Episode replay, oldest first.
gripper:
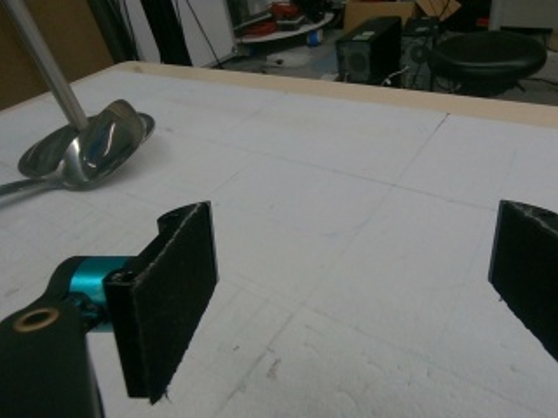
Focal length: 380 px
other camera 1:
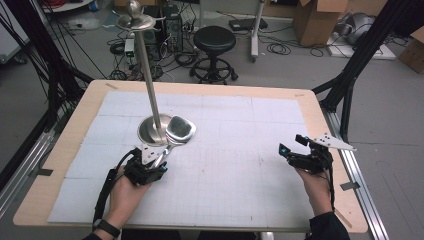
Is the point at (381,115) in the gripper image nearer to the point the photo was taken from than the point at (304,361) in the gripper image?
no

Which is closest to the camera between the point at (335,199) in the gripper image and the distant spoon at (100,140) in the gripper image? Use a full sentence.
Of the two, the point at (335,199) in the gripper image and the distant spoon at (100,140) in the gripper image, the one nearest the camera is the point at (335,199) in the gripper image.

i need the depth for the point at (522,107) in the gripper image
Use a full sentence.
Measured from the camera, the point at (522,107) in the gripper image is 13.4 inches away.

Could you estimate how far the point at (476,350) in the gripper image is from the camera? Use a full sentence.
The camera depth at the point at (476,350) in the gripper image is 6.8 inches.

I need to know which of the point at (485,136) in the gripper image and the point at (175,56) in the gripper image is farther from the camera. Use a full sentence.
Of the pair the point at (485,136) in the gripper image and the point at (175,56) in the gripper image, the one farther out is the point at (175,56) in the gripper image.

